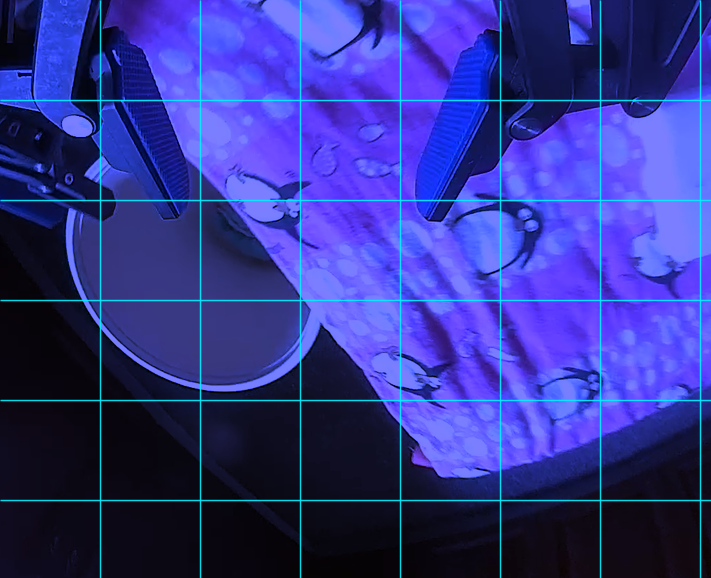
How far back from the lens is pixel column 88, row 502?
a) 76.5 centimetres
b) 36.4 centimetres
a) 76.5 centimetres
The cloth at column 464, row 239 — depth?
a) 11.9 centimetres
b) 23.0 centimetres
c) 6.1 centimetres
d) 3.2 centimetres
b) 23.0 centimetres
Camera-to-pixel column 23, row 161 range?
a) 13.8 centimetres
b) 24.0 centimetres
a) 13.8 centimetres
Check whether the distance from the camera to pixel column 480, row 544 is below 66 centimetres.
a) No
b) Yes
a) No
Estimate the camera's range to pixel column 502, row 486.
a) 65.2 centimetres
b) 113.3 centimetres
b) 113.3 centimetres
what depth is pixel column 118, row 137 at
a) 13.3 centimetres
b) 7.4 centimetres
b) 7.4 centimetres
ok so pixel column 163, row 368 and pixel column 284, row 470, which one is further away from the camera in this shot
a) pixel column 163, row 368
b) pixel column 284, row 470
b) pixel column 284, row 470
